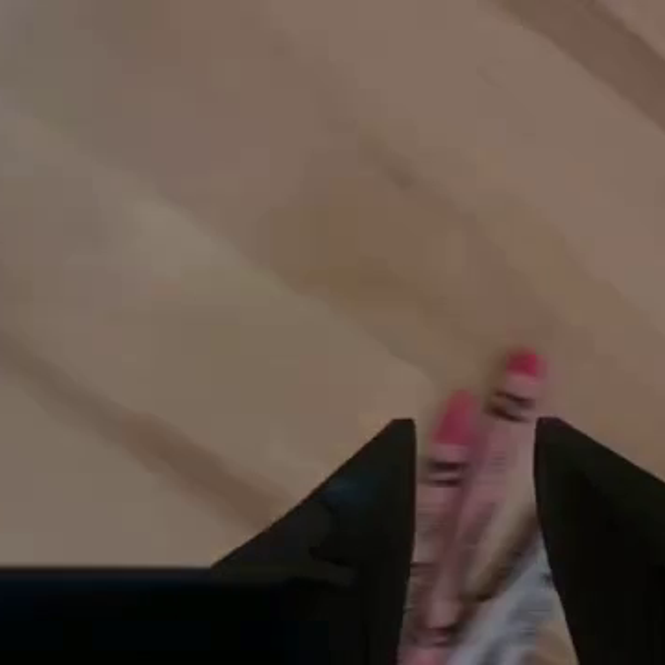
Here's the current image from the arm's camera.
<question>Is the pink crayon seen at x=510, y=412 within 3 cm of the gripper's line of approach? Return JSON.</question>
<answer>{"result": true}</answer>
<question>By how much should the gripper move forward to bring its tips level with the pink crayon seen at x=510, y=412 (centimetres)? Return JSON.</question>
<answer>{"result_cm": 3.2}</answer>
